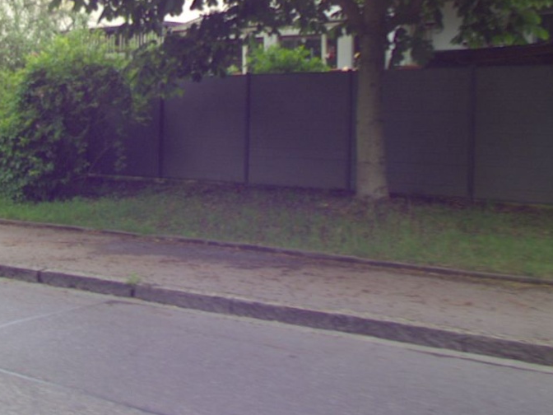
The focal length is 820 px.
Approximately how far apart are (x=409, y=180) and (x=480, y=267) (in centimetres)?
434

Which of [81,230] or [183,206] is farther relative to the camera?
[183,206]

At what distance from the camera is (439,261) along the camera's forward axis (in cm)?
903

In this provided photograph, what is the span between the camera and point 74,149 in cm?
1433

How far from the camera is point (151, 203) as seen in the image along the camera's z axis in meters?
13.0

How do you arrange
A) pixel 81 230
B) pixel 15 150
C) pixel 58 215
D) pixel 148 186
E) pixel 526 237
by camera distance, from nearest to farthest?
1. pixel 526 237
2. pixel 81 230
3. pixel 58 215
4. pixel 15 150
5. pixel 148 186

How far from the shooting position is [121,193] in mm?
14426

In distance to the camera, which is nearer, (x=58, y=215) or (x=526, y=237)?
(x=526, y=237)

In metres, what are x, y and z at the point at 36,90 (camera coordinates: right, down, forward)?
(-3.99, -1.89, 13.29)

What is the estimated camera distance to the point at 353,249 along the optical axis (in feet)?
31.3

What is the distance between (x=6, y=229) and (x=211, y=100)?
182 inches

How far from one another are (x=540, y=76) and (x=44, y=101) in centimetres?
733

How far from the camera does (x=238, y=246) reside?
10.0 meters

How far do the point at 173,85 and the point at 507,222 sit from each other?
5.00 meters

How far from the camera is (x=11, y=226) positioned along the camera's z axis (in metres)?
11.8

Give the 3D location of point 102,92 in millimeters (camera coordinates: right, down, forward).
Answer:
(-2893, -1865, 13539)

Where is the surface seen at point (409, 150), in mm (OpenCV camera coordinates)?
(1914, -849, 12978)

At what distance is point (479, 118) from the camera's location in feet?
41.0

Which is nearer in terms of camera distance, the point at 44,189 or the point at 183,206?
the point at 183,206

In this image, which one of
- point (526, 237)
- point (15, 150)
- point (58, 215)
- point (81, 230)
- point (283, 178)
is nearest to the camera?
point (526, 237)

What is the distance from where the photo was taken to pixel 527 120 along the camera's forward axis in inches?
480

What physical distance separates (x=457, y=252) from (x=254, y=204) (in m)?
3.63

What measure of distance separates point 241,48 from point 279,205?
2.36m
